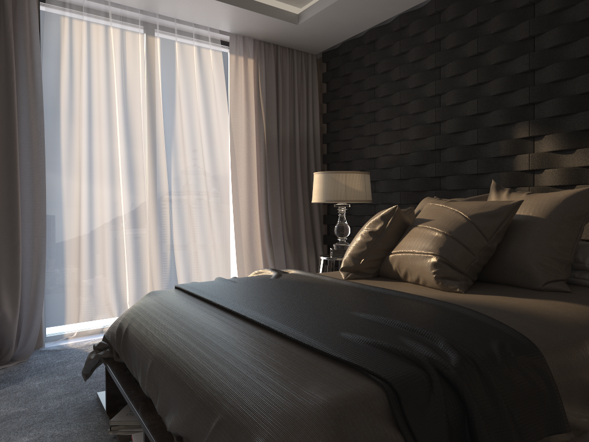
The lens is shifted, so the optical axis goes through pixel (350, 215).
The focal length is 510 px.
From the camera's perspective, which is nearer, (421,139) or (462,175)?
(462,175)

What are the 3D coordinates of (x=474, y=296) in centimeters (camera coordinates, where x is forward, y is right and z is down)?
(203, 50, 32)

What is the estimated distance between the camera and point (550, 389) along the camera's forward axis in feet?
4.66

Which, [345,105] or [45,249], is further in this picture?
[345,105]

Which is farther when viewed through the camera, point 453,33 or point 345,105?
point 345,105

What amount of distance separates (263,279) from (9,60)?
235 cm

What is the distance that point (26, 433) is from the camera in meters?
2.21

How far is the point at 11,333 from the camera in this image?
10.4ft

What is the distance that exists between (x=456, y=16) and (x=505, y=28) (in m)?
0.46

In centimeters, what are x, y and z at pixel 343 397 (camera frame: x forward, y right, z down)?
(113, -1, 41)

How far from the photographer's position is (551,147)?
115 inches

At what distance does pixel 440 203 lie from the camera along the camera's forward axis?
2.49m

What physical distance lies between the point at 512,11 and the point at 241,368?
2.74m

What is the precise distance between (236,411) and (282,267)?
11.4ft

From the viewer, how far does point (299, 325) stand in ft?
5.16

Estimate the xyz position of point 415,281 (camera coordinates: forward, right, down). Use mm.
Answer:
(2346, 303, 305)

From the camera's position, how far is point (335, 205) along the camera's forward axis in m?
3.85

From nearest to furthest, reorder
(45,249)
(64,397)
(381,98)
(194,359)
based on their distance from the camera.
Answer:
(194,359) → (64,397) → (45,249) → (381,98)

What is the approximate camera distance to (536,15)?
3.02 m

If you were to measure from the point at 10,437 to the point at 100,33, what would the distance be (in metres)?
2.80

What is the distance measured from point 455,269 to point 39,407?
7.03 ft

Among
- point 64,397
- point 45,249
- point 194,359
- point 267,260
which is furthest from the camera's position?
point 267,260

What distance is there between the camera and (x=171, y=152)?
4140 mm
